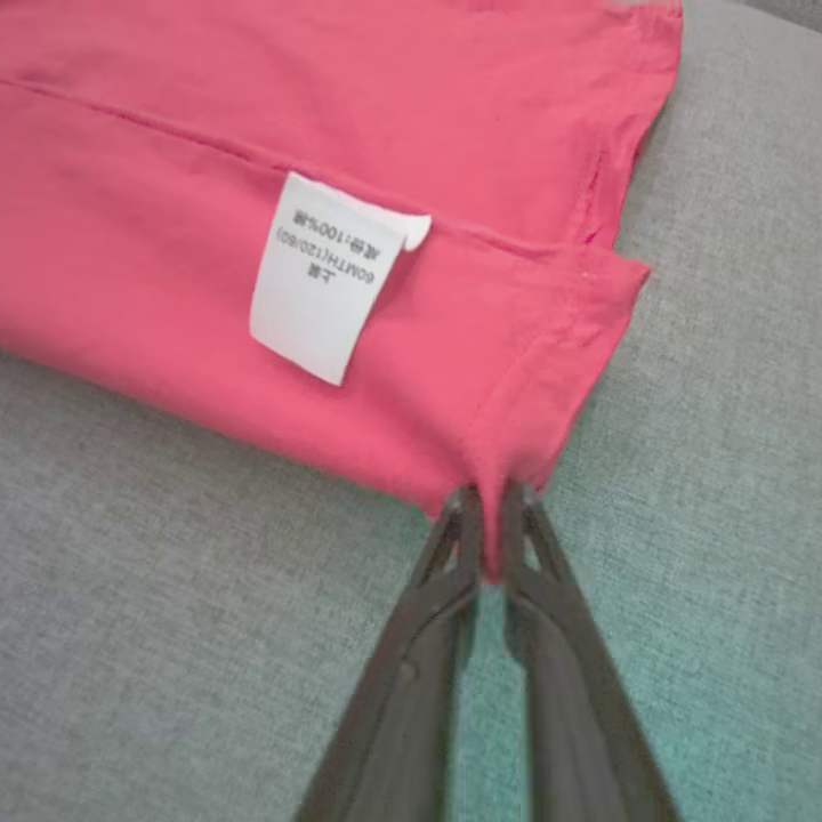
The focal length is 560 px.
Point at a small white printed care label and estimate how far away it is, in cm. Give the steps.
Pixel: (324, 274)
Endpoints: (299, 366), (357, 200)
Apparent size = √((357 − 299)² + (366 − 200)²) = 176 px
True size ≈ 3.9 cm
Distance from the camera = focal length × true size ÷ apparent size = 560 × 3.9 ÷ 176 = 12.4 cm
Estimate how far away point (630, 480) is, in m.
0.140
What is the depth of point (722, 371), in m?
0.156
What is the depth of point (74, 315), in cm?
13.2
